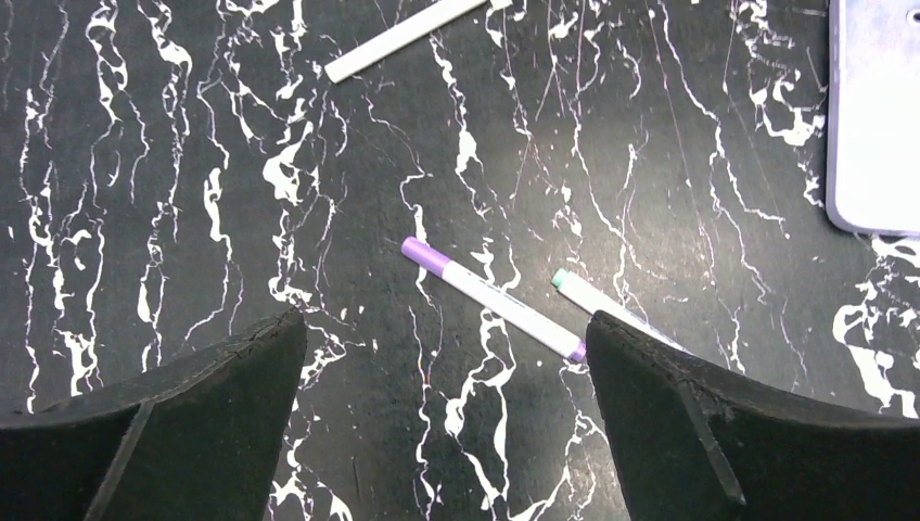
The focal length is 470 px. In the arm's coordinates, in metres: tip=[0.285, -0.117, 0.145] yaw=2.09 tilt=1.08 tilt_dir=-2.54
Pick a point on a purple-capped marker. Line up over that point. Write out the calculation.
Purple-capped marker: at (506, 306)
Spot straight below the gripper: (482, 339)
Gap right in the image ~ 0.014 m
Gap up in the image ~ 0.018 m
Image right, in the arm's axes = (cos(yaw), sin(yaw)) = (cos(2.09), sin(2.09)) = (-0.496, 0.868)
Image up, in the arm's axes = (-sin(yaw), cos(yaw)) = (-0.868, -0.496)
Move = gap right * image right + gap up * image up = 0.014 * (-0.496, 0.868) + 0.018 * (-0.868, -0.496) = (-0.023, 0.003) m
New position = tip + move = (0.285, -0.117) + (-0.023, 0.003) = (0.262, -0.114) m
Length of the move = sqrt((-0.023)**2 + 0.003**2) = 0.023 m
Lined up already (within 0.02 m)? 0.023 >= 0.02, so no
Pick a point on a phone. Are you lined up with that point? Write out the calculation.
Phone: at (873, 118)
Spot straight below the gripper: (482, 339)
Gap right in the image ~ 0.220 m
Gap up in the image ~ 0.119 m
Image right, in the arm's axes = (cos(yaw), sin(yaw)) = (cos(2.09), sin(2.09)) = (-0.496, 0.868)
Image up, in the arm's axes = (-sin(yaw), cos(yaw)) = (-0.868, -0.496)
Move = gap right * image right + gap up * image up = 0.220 * (-0.496, 0.868) + 0.119 * (-0.868, -0.496) = (-0.212, 0.132) m
New position = tip + move = (0.285, -0.117) + (-0.212, 0.132) = (0.073, 0.015) m
Length of the move = sqrt((-0.212)**2 + 0.132**2) = 0.250 m
Lined up (within 0.02 m)? 0.250 >= 0.02, so no
